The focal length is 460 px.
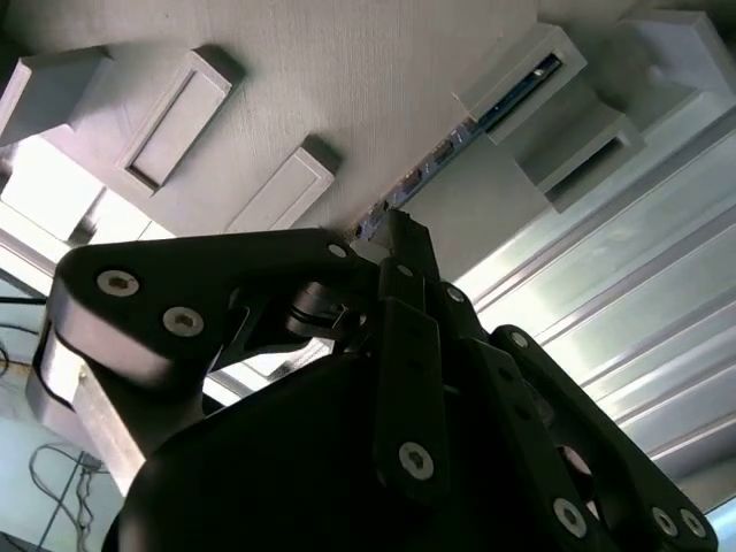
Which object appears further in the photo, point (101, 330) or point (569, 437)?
point (569, 437)

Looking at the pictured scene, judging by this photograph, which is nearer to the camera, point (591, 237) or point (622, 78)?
point (622, 78)

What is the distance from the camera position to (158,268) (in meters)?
0.085

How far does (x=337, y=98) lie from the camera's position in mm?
166

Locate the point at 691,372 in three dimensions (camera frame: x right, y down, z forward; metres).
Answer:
(0.172, 0.053, 0.238)

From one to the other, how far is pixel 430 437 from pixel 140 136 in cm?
15.1

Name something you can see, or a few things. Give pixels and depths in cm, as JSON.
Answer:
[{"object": "fixture", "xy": [278, 191], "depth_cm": 17.6}, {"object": "ram", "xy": [506, 104], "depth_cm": 14.1}]

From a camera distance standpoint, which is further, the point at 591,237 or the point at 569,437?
the point at 591,237

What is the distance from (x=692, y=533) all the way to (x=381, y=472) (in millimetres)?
64

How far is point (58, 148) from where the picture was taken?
18.1 cm

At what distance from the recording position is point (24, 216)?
0.205 metres

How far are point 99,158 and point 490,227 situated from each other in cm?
16.3

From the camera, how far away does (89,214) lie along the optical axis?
0.671 ft

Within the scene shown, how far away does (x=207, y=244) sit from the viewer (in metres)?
0.098

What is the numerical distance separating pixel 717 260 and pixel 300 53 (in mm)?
199

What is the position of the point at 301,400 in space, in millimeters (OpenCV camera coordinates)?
(-11, 21, 76)

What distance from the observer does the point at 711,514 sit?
237mm

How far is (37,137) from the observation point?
184 mm
